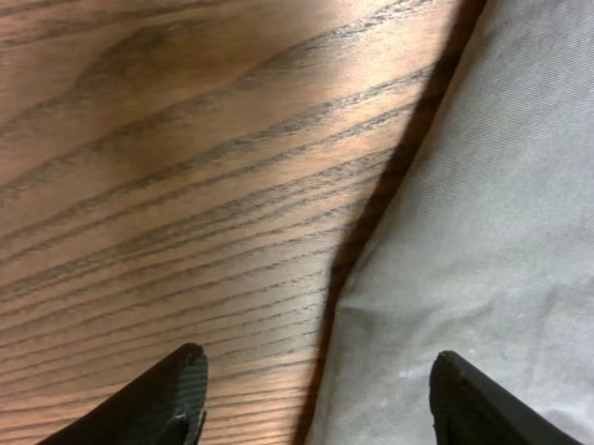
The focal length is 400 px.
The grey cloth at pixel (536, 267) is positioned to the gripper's right.
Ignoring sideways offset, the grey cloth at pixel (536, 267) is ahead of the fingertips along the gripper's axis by 2.2 inches.
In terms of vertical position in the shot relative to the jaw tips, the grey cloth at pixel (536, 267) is further up.
